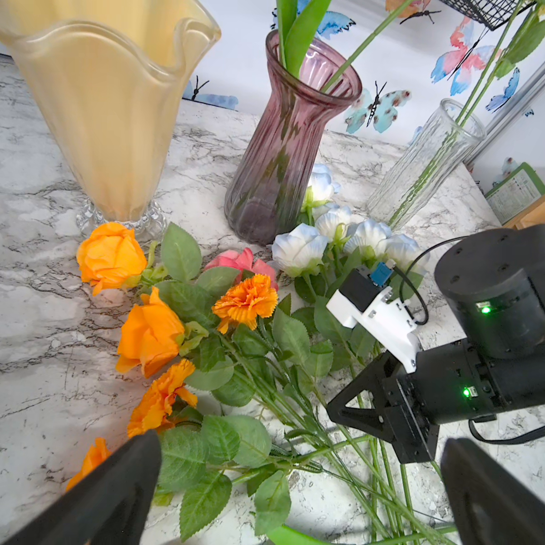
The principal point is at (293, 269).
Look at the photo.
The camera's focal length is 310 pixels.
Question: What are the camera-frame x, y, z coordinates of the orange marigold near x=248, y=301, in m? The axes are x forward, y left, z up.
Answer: 0.292, 0.049, -0.022

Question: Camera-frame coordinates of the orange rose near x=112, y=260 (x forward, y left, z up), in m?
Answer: 0.291, 0.179, 0.016

